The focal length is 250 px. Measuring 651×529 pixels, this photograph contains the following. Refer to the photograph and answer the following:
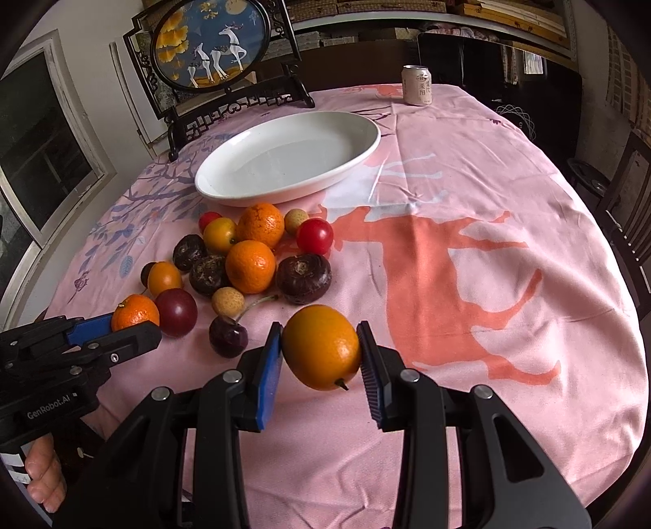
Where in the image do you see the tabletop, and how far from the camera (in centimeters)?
(468,285), 15.9 centimeters

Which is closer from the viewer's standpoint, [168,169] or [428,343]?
[428,343]

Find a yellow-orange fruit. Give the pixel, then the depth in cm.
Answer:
(322,347), 10.0 cm

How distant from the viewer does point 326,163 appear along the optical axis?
0.296 m

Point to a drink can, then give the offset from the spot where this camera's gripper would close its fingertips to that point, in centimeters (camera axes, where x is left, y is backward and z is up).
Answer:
(416,86), offset (-19.3, -26.2, 40.6)

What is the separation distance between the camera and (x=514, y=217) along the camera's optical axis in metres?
0.187

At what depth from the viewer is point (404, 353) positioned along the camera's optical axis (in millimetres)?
144

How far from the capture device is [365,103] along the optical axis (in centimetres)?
46.4

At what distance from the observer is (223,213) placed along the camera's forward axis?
28.3cm

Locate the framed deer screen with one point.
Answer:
[212,45]

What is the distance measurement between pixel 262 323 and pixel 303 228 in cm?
8.1

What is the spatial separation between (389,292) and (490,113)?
0.464m

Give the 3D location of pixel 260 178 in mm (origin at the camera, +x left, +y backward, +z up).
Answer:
(80, -305, 112)

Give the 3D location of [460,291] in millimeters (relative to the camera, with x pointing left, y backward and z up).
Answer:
(-98, -159, -18)

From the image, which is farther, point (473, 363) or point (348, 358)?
point (473, 363)

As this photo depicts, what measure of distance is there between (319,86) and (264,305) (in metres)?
1.258

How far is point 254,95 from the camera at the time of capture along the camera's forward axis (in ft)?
1.716

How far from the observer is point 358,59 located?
2.909 ft

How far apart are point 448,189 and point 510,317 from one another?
5.88 inches

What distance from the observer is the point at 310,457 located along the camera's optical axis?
0.351 ft

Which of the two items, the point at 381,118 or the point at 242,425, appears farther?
the point at 381,118
